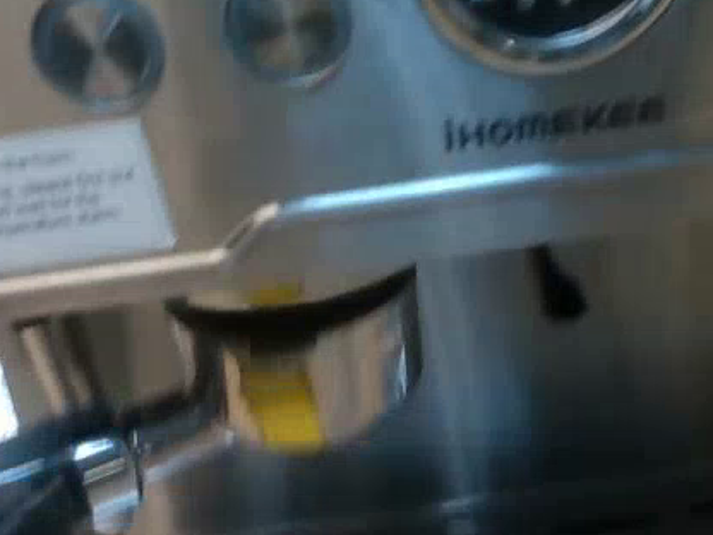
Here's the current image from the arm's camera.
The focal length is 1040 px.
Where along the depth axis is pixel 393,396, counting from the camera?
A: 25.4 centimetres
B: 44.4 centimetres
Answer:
A
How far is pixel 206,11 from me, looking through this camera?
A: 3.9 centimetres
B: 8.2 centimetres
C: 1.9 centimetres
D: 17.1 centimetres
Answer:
D
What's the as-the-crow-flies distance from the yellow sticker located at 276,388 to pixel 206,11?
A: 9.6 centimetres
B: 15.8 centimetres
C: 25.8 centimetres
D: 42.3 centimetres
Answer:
A
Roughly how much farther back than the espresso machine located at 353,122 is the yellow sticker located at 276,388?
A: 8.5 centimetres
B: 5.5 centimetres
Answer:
B
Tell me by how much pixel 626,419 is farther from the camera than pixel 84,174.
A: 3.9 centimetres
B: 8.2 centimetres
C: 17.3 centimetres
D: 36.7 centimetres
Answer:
C
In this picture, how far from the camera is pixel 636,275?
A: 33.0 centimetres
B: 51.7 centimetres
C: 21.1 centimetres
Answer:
A
